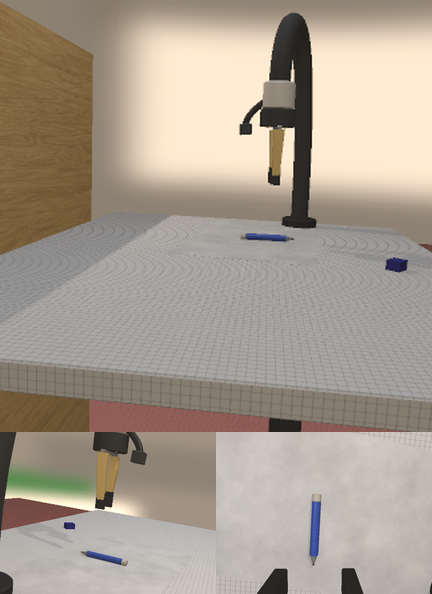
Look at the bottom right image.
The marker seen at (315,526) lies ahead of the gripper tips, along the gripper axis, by 107 millimetres.
